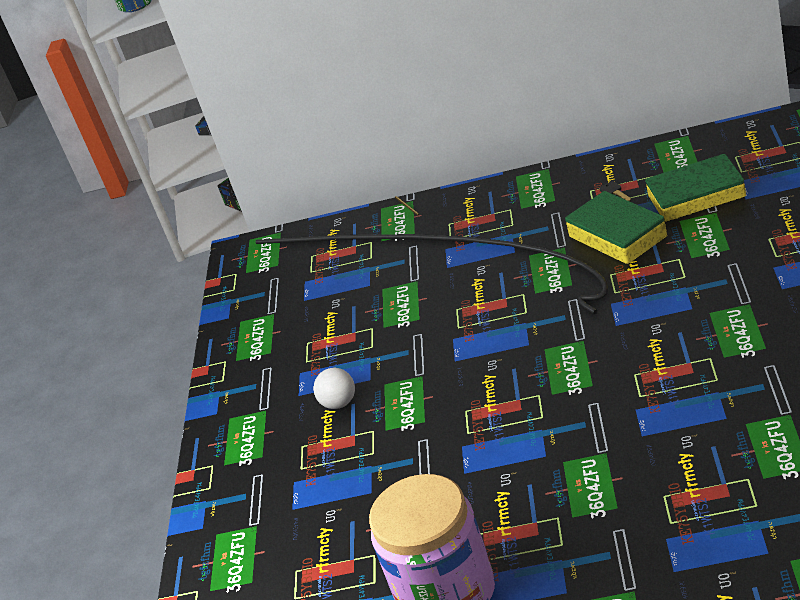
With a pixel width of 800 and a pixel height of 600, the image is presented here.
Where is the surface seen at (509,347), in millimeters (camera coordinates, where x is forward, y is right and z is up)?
(1507, 114, -50)

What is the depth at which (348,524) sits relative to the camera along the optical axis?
136.1 cm

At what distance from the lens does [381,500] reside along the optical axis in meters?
1.217

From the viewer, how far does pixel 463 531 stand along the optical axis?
1187 millimetres

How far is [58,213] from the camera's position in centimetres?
341.0

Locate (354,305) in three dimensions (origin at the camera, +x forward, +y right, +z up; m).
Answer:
(1.641, -0.052, -0.006)

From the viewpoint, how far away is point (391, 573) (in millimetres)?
1200

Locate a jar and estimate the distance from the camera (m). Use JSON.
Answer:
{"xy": [430, 541], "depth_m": 1.167}

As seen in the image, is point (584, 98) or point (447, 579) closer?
point (447, 579)

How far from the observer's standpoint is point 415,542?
3.831ft

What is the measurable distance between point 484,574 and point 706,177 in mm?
605

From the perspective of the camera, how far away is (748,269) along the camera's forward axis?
59.29 inches

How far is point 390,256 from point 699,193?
36.4 cm

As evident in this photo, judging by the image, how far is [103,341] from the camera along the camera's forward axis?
2928 millimetres

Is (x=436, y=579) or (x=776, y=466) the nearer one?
(x=436, y=579)

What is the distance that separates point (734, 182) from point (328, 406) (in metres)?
0.516

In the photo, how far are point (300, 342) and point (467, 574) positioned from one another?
1.575ft

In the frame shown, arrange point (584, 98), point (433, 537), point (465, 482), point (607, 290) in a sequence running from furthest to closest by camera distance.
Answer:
point (584, 98) > point (607, 290) > point (465, 482) > point (433, 537)
